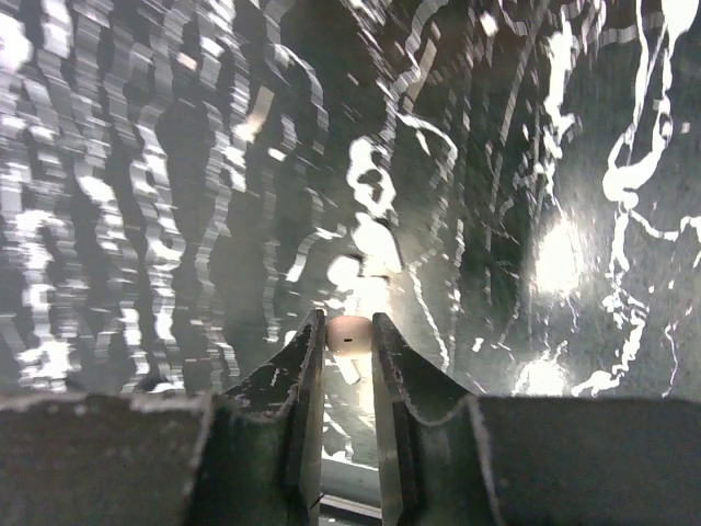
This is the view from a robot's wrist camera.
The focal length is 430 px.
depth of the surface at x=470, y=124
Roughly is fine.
223 millimeters
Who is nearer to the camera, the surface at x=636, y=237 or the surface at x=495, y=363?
the surface at x=636, y=237
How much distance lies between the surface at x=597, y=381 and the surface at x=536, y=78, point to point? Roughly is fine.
156 millimeters
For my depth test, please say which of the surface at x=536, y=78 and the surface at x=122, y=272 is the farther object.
the surface at x=122, y=272
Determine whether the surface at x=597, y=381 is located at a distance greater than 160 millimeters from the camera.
yep
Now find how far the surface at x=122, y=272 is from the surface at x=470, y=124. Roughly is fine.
270 millimeters
